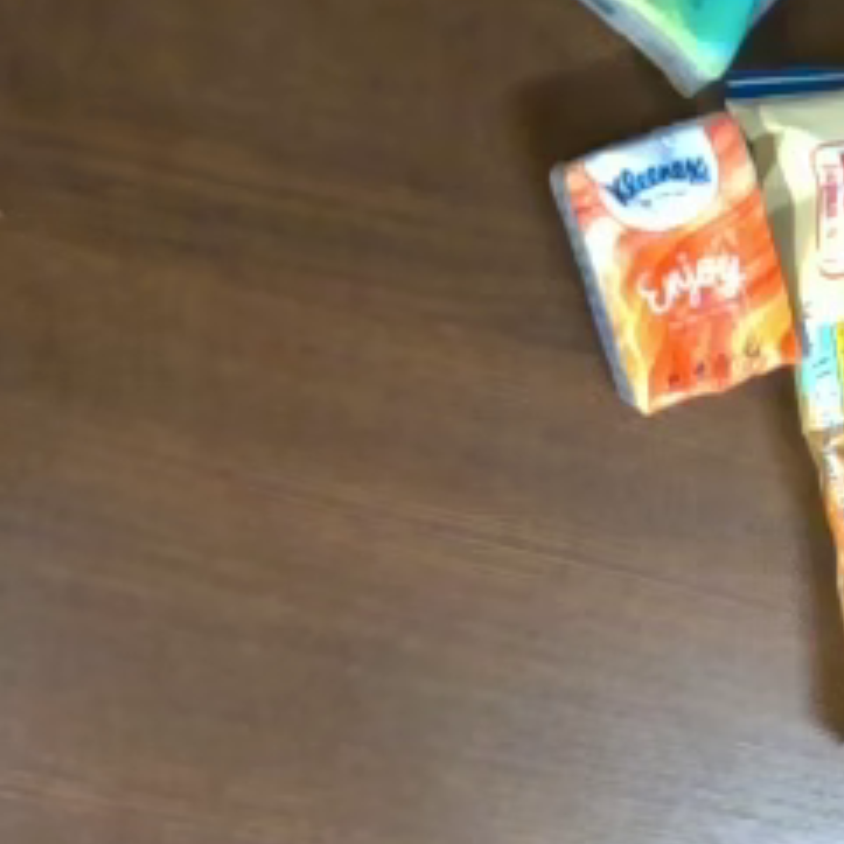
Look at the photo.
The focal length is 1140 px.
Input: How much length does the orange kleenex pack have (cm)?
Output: 7.6 centimeters
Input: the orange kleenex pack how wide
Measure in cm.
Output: 5.4 centimeters
